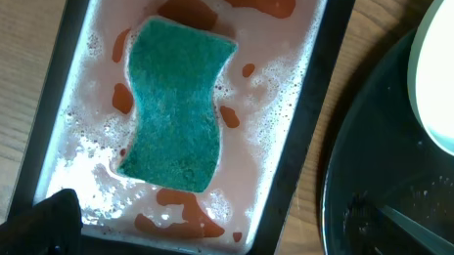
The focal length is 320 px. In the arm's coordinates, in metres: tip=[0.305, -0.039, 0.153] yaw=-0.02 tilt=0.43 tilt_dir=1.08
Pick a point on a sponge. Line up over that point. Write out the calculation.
Sponge: at (177, 105)
Where the gripper would land: (173, 127)
Gap right in the image ≈ 0.003 m
Gap up in the image ≈ 0.017 m
Image right, in the arm's axes = (cos(yaw), sin(yaw)) = (cos(-0.02), sin(-0.02)) = (1.000, -0.020)
Image up, in the arm's axes = (-sin(yaw), cos(yaw)) = (0.020, 1.000)
Move = gap right * image right + gap up * image up = 0.003 * (1.000, -0.020) + 0.017 * (0.020, 1.000) = (0.003, 0.017) m
Goal = tip + move = (0.305, -0.039) + (0.003, 0.017) = (0.308, -0.022) m
Distance to move = sqrt(0.003^2 + 0.017^2) = 0.017 m
Lined up already (within 0.02 m)? 0.017 < 0.02, so yes
